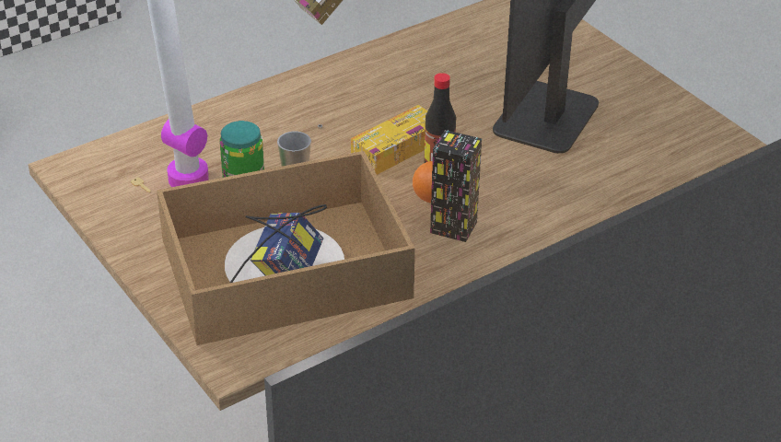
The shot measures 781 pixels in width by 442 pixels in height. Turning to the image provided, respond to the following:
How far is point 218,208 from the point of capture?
9.090 feet

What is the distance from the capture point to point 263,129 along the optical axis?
3.063 meters

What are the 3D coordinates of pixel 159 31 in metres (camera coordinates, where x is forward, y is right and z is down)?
(2.662, -0.417, -0.342)

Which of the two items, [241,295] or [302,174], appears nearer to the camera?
[241,295]

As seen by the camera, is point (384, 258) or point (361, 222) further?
point (361, 222)

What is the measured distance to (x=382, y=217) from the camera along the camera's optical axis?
2733mm

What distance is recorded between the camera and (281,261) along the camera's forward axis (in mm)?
2588

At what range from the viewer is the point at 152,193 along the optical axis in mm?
2894

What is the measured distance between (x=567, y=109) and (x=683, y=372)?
0.607 m

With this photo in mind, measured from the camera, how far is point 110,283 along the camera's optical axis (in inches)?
155.09

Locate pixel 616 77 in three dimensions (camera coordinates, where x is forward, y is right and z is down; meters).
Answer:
(3.222, 0.495, -0.314)

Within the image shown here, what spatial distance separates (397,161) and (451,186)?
277 millimetres

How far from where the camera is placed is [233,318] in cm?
255.3

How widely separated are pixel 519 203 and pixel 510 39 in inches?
13.64

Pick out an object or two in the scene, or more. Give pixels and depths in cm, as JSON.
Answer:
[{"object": "box", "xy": [285, 249], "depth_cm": 259.6}]

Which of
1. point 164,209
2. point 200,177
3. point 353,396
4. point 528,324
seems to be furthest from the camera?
point 200,177

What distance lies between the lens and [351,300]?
8.588 feet

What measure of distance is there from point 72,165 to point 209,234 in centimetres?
36.8
